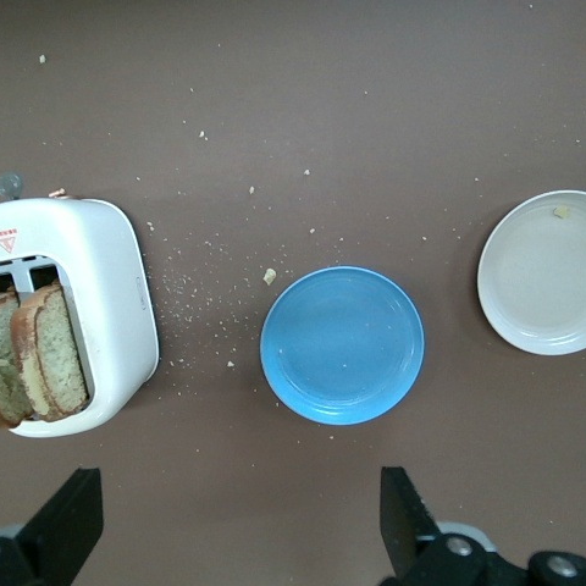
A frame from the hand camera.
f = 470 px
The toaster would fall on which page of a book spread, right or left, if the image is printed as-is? left
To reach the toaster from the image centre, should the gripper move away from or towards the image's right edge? away from
